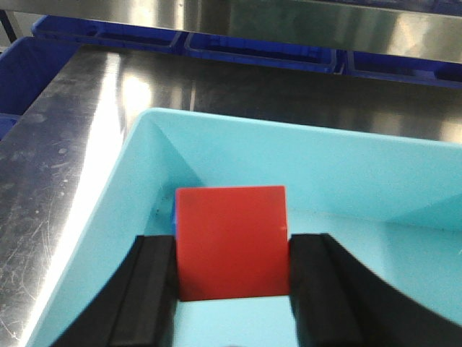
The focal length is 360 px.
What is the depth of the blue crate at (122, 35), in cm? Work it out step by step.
Actual size ≈ 41.4 cm
Opposite edges: (33, 26), (183, 42)
Apparent size = √((183 - 33)² + (42 - 26)²) = 151 px
Depth = focal length × actual size / apparent size = 360 × 41.4 / 151 = 98.7 cm
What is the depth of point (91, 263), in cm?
22.6
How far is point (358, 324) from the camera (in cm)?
7.3
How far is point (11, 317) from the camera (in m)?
0.276
